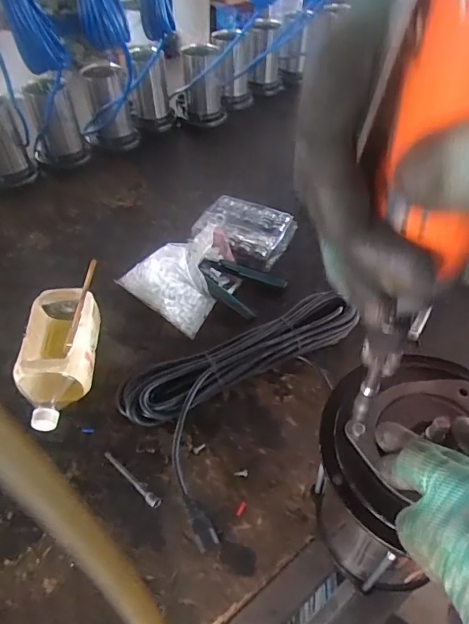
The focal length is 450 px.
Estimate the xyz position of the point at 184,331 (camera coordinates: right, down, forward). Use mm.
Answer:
(-79, 31, 710)

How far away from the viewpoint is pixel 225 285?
76.0cm

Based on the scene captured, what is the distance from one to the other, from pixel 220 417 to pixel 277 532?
0.163m

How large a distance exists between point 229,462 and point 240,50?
1040 mm

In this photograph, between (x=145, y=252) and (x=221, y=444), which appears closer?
(x=221, y=444)

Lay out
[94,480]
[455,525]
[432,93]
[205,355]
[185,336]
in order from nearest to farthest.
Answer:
[432,93] → [455,525] → [94,480] → [205,355] → [185,336]

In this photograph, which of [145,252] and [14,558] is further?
[145,252]

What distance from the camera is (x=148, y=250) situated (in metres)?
0.851

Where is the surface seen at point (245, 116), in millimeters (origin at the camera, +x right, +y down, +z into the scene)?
(31, -547, 1246)

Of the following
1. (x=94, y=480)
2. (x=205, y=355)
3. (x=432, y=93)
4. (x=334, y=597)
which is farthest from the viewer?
(x=205, y=355)

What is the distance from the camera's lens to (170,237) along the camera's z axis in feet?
2.844

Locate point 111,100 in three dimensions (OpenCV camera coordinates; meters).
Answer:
(-0.279, -0.480, 1.012)

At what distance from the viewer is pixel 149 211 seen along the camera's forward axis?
3.060 feet

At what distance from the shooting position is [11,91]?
88.8 cm

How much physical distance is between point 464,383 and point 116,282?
1.951 feet

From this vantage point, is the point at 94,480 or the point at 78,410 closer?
the point at 94,480

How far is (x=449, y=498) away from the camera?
0.711ft

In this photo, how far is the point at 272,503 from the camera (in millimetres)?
532

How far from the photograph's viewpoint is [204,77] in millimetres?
1091

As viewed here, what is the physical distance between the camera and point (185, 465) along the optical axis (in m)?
0.565

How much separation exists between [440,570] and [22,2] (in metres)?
0.741

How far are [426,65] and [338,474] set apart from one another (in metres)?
0.250

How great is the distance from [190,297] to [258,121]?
2.507 feet
